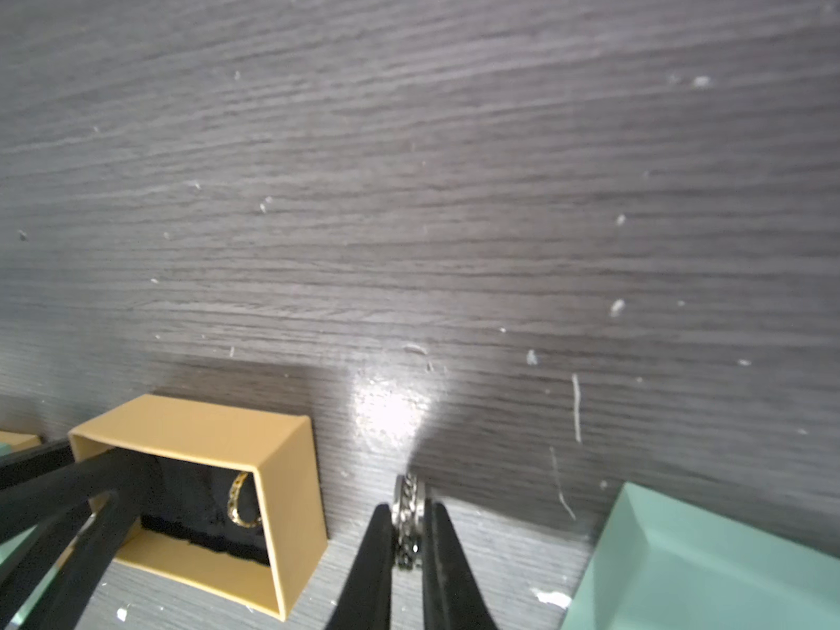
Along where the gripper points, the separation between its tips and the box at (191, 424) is 0.025 m.
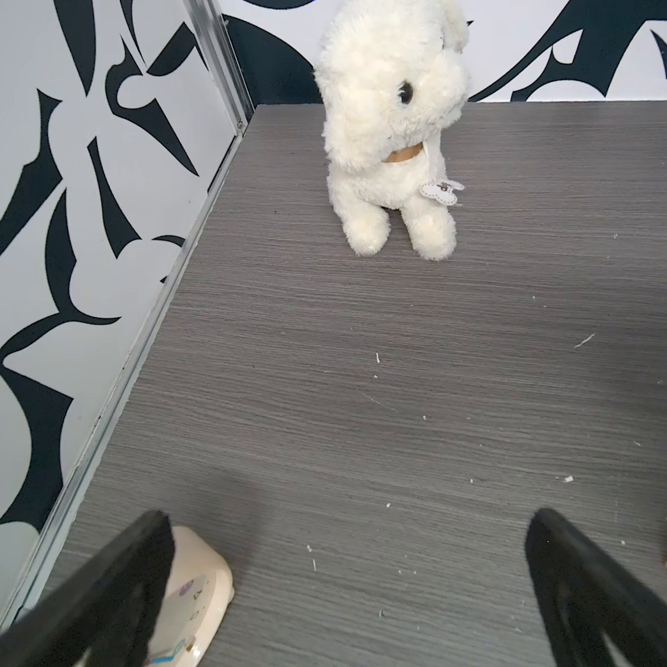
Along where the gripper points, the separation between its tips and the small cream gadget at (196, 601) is 0.078 m.
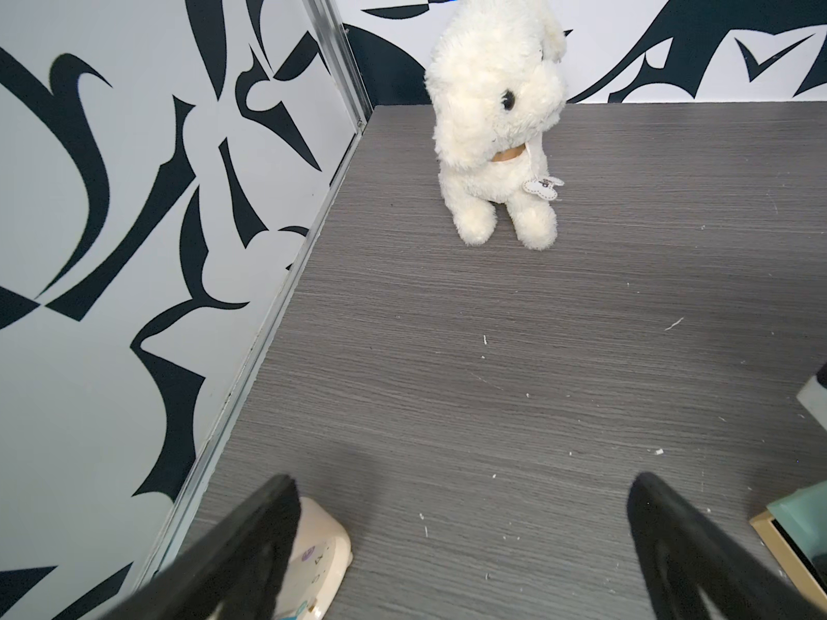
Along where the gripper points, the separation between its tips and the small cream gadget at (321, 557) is 0.081 m.
